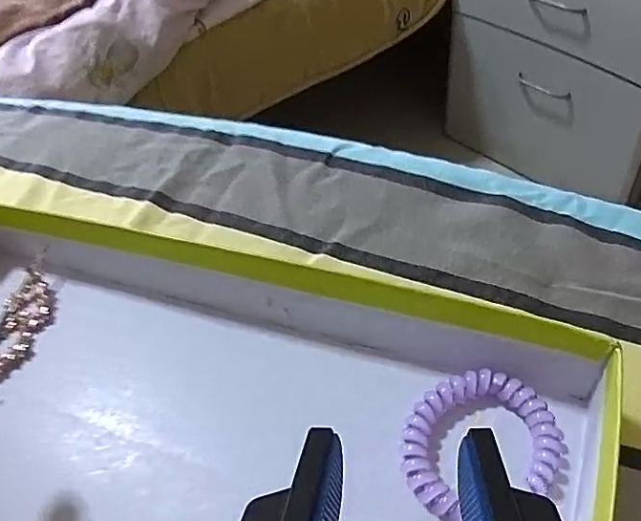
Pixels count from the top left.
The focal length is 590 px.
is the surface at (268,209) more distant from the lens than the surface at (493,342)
yes
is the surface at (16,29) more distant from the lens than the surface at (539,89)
no
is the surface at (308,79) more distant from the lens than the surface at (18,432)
yes
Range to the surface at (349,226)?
~0.25 metres
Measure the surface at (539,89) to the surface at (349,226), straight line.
~0.75 metres
